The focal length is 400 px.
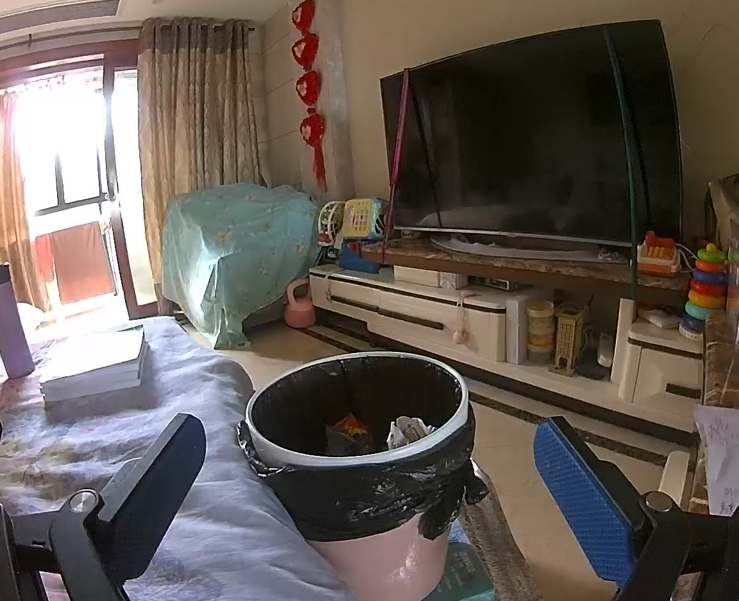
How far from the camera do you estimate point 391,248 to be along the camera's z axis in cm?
160.1

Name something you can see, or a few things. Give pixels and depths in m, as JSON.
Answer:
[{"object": "teal book", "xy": [455, 588], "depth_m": 0.351}, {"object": "coloured wrapper", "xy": [349, 427], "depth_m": 0.378}]

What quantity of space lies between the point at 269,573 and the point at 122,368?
0.379 metres

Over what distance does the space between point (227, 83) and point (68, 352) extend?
8.663 ft

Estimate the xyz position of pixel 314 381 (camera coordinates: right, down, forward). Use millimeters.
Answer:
(-59, 87, 417)

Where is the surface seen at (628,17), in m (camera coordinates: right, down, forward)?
(0.867, -0.951, 0.853)

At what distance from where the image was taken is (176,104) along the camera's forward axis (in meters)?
2.262

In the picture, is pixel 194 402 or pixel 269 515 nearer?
pixel 269 515

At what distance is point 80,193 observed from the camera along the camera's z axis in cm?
298.4

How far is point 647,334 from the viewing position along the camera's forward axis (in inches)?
34.37

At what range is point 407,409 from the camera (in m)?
0.422

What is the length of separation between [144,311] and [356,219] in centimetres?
173.2

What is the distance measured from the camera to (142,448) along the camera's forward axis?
0.978 ft

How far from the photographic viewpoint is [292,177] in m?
2.609

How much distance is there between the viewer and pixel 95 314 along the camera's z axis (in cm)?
275.7

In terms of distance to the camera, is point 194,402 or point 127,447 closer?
point 127,447

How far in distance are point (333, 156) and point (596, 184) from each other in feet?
4.786

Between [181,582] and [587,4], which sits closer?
[181,582]
